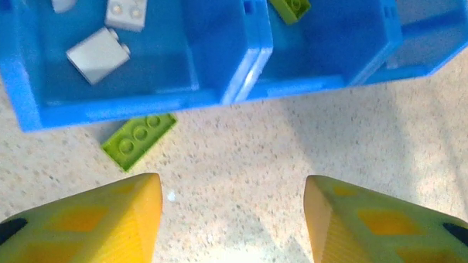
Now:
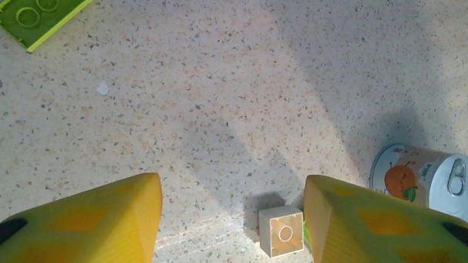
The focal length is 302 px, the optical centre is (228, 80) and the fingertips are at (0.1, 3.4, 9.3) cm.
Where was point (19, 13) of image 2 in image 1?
[121, 143]
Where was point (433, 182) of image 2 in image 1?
out of view
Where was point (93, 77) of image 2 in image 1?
[165, 188]
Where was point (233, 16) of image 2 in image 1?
[265, 132]
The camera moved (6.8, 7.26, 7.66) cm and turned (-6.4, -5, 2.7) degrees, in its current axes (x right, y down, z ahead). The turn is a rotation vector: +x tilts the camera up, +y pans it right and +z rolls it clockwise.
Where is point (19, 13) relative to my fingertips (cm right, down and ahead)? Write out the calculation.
Match in image 1: (121, 143)
Lens distortion: small
With the camera's turn undone = (121, 143) rotated by (6.4, 5, -2.7) degrees = (154, 111)
Parallax in x = 154 - 19 = 135 px
Pixels from centre = 154 - 228 = -74 px
Depth = (focal length * move right - pixels from centre * move ahead) / parallax = (302 * 6.8 - (-74) * 7.66) / 135 = (2053.6 - (-566.84)) / 135 = 2620.44 / 135 = 19.4 cm
Right of the camera ~ -13.6 cm
Down from the camera ~ -4.3 cm
Offset = (right, down, depth) - fingertips = (-13.6, -4.3, 19.4) - (0.1, 3.4, 9.3) = (-13.7, -7.7, 10.1) cm
Between the fingers? no
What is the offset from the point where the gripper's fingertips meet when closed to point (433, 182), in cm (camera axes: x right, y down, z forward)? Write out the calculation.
Match in image 1: out of view, so can't triangulate
Depth by eye ~ 25.2 cm
Right of the camera ~ 17.4 cm
Down from the camera ~ 8.6 cm
Offset = (right, down, depth) - fingertips = (17.4, 8.6, 25.2) - (0.1, 3.4, 9.3) = (17.3, 5.2, 15.9) cm
Between the fingers? no
